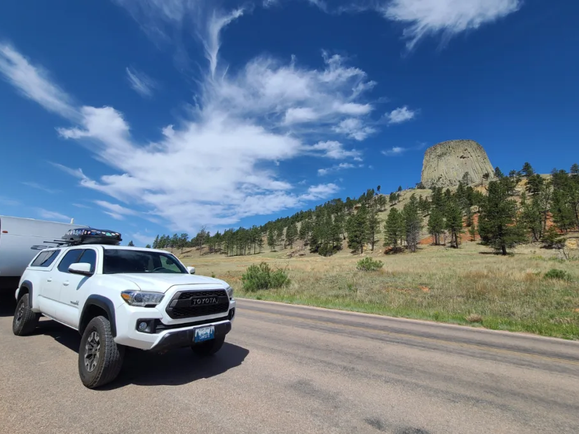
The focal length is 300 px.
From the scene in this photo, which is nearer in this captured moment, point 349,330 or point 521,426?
point 521,426

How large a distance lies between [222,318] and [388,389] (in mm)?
2733

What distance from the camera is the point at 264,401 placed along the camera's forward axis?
3.77 meters

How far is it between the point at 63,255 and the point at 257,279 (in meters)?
15.3

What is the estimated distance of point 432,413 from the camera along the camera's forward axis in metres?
3.70

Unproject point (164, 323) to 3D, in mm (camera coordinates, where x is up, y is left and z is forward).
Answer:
(-1492, 1737, 4059)

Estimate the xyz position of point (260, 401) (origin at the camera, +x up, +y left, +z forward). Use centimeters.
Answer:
(-237, 37, 377)

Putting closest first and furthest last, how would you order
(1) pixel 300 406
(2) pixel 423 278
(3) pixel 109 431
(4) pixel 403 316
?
1. (3) pixel 109 431
2. (1) pixel 300 406
3. (4) pixel 403 316
4. (2) pixel 423 278

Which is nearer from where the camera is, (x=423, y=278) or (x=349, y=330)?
(x=349, y=330)

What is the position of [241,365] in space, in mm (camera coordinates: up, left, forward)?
(-2609, 856, 5169)

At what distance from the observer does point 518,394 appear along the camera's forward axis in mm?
4443

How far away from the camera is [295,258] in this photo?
75.4 meters

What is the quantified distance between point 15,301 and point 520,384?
634 inches

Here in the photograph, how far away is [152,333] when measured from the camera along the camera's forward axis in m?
3.95

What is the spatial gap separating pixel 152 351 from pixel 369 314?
979 centimetres

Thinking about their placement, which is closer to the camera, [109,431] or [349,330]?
[109,431]

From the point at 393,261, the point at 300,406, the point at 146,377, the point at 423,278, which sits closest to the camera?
the point at 300,406

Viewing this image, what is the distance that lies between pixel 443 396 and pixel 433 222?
7955 centimetres

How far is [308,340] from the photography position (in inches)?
283

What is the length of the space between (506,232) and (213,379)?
59448mm

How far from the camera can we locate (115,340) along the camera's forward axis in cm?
399

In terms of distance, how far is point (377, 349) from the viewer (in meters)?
6.65

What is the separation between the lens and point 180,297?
14.1 ft
